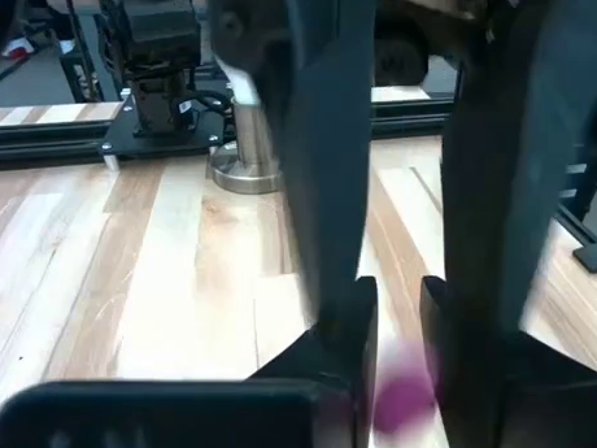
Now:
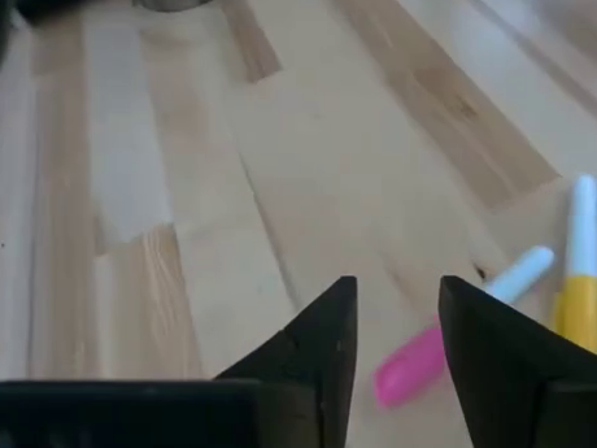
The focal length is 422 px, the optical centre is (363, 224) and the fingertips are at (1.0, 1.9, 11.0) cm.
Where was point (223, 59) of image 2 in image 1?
[263, 245]
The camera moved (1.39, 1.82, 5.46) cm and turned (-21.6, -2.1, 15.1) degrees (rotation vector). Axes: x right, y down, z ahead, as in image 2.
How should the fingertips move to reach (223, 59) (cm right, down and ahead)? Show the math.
Same point in image 1: (263, 245)
Lens distortion: small
Corrected for the turn = (263, 245) rotated by (21.6, 2.1, -15.1) degrees = (263, 108)
Shift in y = 108 - 59 = 49 px
Pixels from centre = 108 - 224 = -116 px
Depth = (focal length * move down - pixels from centre * move ahead) / shift = (422 * 1.82 - (-116) * 5.46) / 49 = (768.04 - (-633.36)) / 49 = 1401.4 / 49 = 28.6 cm
Right of the camera = (x - centre x) * depth / focal length = (223 - 363) * 28.6 / 422 = -9.5 cm
Down from the camera = (y - centre y) * depth / focal length = (59 - 224) * 28.6 / 422 = -11.2 cm
Offset = (right, down, depth) - fingertips = (-9.5, -11.2, 28.6) - (1.0, 1.9, 11.0) = (-10.5, -13.1, 17.6) cm
Between the fingers? no
